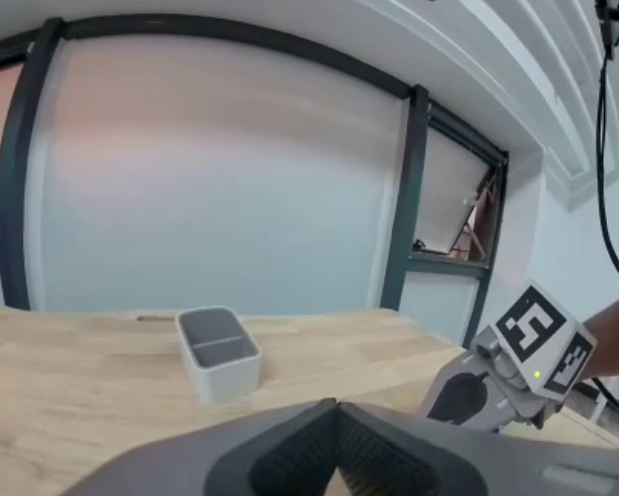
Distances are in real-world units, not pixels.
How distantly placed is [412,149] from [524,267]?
3.623 ft

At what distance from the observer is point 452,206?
60.06 inches

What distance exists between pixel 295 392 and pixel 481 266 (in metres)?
1.696

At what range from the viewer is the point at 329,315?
641mm

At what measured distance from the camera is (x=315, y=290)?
1.080 m

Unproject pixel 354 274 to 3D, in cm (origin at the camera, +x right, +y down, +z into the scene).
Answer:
(22.4, 13.0, 114.7)

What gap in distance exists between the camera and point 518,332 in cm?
14.3

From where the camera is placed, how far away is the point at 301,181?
998 millimetres

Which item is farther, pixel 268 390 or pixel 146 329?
pixel 146 329

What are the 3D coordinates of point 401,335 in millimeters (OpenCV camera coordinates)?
(239, 224, 539)

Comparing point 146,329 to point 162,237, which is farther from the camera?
point 162,237

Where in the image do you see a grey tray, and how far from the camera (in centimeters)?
(215, 350), 29.8 centimeters

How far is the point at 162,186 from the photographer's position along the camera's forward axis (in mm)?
808

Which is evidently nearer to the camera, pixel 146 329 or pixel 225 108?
pixel 146 329

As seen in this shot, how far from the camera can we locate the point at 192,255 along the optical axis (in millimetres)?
872

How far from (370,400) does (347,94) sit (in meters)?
1.209

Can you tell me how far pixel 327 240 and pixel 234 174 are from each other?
19.31 inches

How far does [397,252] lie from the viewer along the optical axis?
112.8 cm
